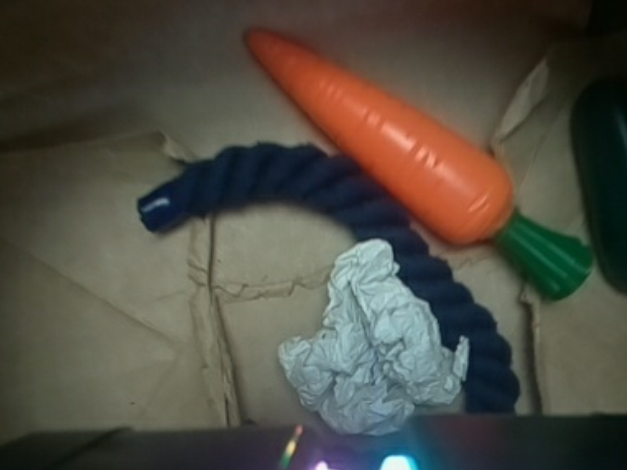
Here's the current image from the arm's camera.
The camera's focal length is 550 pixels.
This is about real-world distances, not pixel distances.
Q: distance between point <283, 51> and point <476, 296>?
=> They're about 10.4 cm apart.
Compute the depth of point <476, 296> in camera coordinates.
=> Roughly 18.5 cm from the viewpoint.
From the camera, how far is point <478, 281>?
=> 18.5 cm.
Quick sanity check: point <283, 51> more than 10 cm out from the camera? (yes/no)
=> yes
